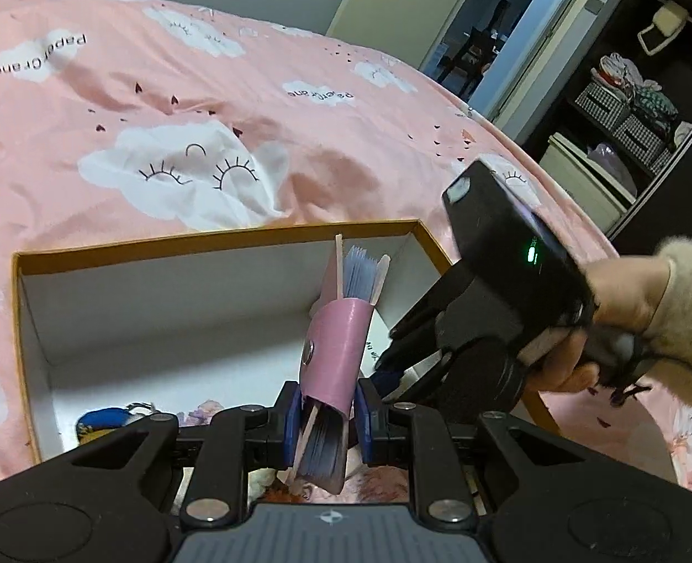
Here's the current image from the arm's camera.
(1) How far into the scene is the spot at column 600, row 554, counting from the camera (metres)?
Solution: 0.042 metres
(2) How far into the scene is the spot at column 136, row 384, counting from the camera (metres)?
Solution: 0.255 metres
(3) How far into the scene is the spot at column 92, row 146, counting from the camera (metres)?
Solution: 0.339 metres
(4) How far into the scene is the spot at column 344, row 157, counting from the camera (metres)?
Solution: 0.432 metres
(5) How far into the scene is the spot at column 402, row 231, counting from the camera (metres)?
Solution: 0.335 metres
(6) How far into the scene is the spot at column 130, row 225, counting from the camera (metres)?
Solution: 0.317 metres
